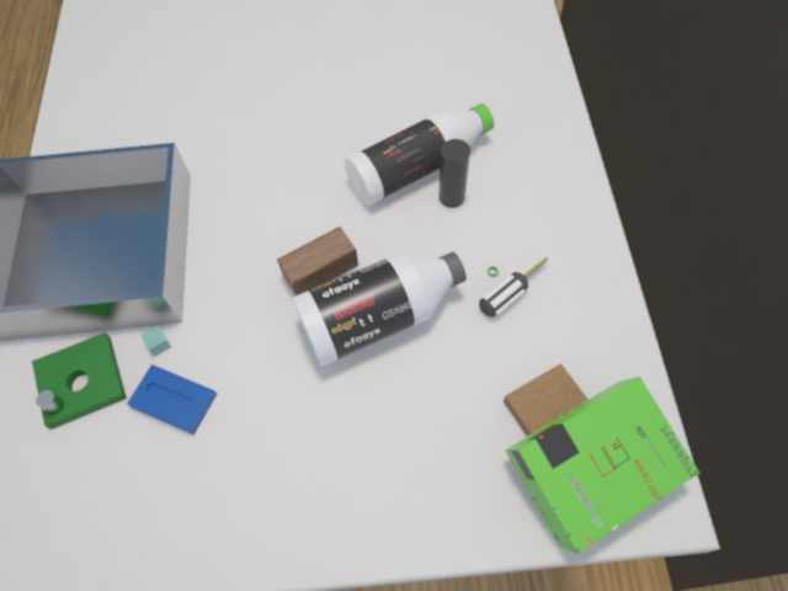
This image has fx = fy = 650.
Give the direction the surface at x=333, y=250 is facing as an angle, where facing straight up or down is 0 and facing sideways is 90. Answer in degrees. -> 0
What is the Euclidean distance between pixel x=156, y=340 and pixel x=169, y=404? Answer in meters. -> 0.061
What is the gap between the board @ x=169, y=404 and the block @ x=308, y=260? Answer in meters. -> 0.113
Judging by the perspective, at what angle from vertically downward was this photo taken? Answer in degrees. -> 28
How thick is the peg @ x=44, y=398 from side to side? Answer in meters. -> 0.015
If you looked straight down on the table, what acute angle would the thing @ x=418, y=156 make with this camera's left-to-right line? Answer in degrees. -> 32
